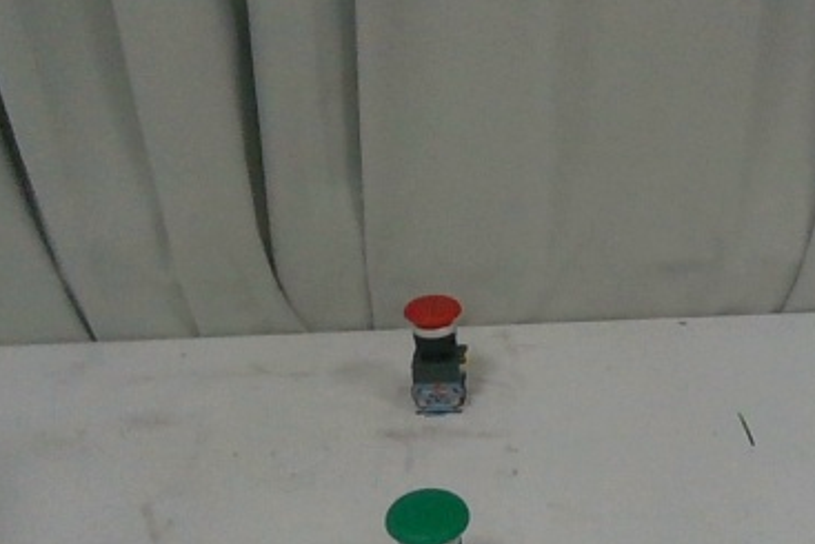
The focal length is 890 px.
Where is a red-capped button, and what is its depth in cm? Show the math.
Location: (429, 314)
Opposite edges: (405, 313), (460, 313)
Apparent size = 460 − 405 = 55 px
Actual size ≈ 3.7 cm
Depth = focal length × actual size / apparent size = 890 × 3.7 / 55 = 59.9 cm
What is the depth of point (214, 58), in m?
0.573
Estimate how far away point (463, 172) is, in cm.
63.1
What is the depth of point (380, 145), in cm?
61.4
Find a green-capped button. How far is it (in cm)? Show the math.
Location: (429, 520)
Opposite edges: (387, 519), (467, 519)
Apparent size = 467 − 387 = 80 px
Actual size ≈ 3.6 cm
Depth = focal length × actual size / apparent size = 890 × 3.6 / 80 = 40.0 cm
